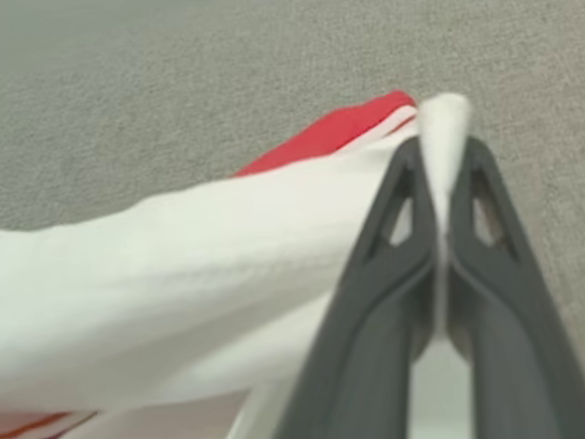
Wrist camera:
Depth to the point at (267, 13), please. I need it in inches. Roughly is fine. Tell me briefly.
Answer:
Close to 13 inches.
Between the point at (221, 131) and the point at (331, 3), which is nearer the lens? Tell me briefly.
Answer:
That's the point at (221, 131).
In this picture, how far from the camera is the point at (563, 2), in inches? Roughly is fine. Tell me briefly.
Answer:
I'd say 9 inches.
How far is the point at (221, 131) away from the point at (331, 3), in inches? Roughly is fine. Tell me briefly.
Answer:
My estimate is 4 inches.
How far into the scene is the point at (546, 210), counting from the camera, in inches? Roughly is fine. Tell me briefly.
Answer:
Looks like 7 inches.
